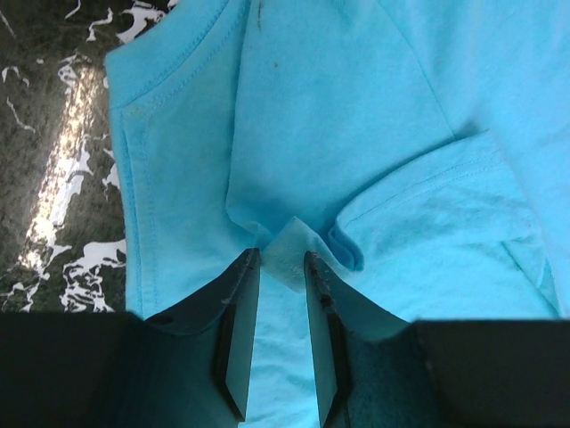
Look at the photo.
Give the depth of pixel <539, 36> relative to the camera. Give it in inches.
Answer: 7.2 in or so.
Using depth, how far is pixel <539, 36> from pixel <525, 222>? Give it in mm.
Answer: I'd say 99 mm.
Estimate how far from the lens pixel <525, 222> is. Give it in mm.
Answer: Maybe 192 mm.
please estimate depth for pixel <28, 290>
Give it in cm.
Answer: About 15.0 cm.
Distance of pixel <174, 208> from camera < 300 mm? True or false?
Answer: True.
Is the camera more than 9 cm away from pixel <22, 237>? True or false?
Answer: True.
